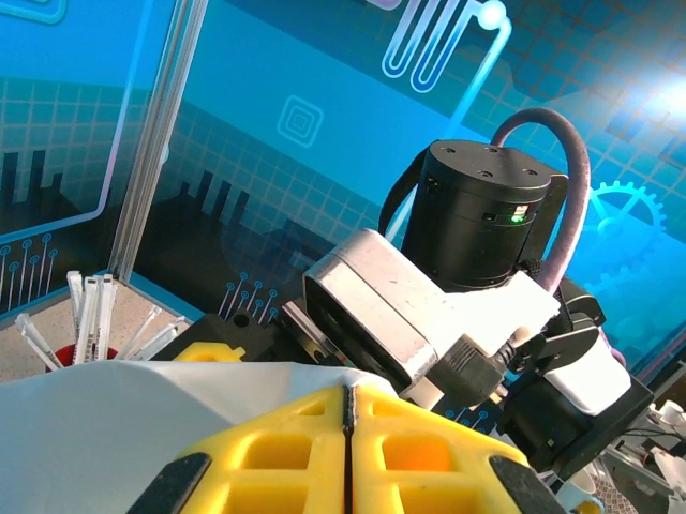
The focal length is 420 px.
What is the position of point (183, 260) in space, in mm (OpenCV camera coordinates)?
(-351, 10, 920)

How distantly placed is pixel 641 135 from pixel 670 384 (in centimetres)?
42.8

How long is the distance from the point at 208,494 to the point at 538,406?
1.491ft

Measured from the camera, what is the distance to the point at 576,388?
0.34 m

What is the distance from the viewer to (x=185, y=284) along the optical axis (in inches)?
36.99

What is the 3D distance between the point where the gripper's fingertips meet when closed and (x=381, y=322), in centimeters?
5.0

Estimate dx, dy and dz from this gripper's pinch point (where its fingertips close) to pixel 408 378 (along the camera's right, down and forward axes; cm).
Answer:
(2.0, 0.5, 4.0)

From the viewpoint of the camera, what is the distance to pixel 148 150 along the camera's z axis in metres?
0.83

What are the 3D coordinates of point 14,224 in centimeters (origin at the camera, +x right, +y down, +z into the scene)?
(-51.6, -5.0, 64.8)

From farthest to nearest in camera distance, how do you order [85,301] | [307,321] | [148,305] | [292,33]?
[148,305]
[292,33]
[85,301]
[307,321]

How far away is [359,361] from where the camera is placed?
0.495ft

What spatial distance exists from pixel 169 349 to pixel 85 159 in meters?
0.71

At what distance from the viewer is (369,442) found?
0.07 metres

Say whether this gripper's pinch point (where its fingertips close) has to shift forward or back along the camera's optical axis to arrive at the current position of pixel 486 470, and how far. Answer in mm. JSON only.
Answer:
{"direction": "back", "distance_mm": 35}

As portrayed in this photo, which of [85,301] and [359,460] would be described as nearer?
[359,460]

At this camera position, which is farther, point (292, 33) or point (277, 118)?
point (277, 118)

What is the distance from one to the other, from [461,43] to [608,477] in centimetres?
105.9

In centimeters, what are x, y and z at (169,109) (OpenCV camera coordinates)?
(-33.2, -28.1, 79.5)

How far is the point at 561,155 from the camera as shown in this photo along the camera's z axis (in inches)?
26.11

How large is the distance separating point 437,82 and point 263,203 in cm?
39.0

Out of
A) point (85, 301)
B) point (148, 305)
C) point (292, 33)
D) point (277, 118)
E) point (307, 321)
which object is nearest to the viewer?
point (307, 321)

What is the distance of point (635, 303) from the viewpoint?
714mm

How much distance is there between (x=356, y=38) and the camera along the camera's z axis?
0.68 meters

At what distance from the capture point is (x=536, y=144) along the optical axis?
0.67 m

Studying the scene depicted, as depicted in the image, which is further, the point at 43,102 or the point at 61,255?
the point at 61,255

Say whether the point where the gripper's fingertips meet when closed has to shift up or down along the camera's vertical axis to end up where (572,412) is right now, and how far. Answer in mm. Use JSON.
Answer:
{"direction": "down", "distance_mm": 121}

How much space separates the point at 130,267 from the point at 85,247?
126 mm
